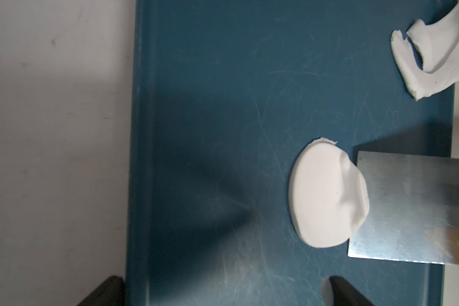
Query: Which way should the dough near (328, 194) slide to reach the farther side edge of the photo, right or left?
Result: left
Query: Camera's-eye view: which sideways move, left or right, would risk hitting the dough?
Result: right
